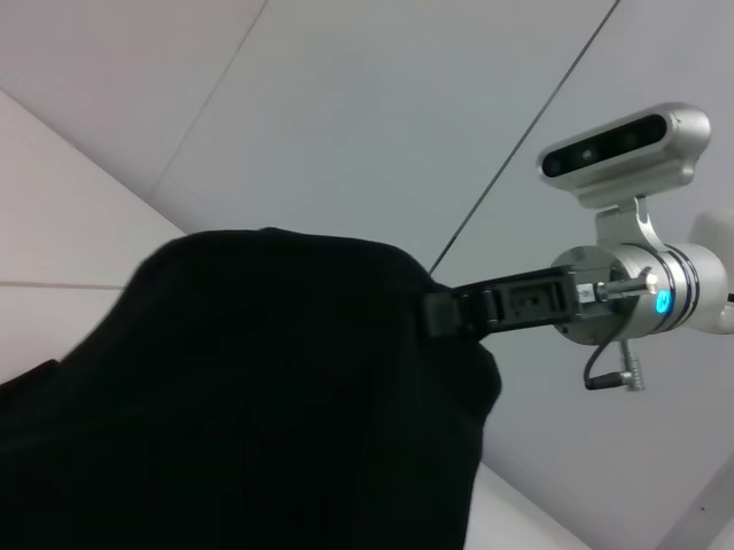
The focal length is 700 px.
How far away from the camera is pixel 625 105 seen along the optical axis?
0.812m

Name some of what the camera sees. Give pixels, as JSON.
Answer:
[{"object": "black shirt", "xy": [252, 400]}]

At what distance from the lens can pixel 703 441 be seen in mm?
798

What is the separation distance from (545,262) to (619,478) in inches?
10.41

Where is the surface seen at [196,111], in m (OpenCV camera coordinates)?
(-0.223, -0.230, 0.962)

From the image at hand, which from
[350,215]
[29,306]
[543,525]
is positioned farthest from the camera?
[350,215]

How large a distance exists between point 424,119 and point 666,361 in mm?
406

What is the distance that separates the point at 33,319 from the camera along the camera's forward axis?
48.3 centimetres

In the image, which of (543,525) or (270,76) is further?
(270,76)

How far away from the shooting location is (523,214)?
84.5 cm

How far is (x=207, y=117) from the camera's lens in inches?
37.75

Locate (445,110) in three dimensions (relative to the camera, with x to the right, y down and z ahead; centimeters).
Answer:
(10.7, -21.0, 86.9)

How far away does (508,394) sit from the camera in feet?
2.792

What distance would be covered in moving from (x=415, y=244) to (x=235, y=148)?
11.10 inches

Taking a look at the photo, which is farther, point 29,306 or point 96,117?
point 96,117

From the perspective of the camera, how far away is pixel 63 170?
85.7 centimetres

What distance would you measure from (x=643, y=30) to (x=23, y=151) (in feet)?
2.382

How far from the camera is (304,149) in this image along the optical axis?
0.921m
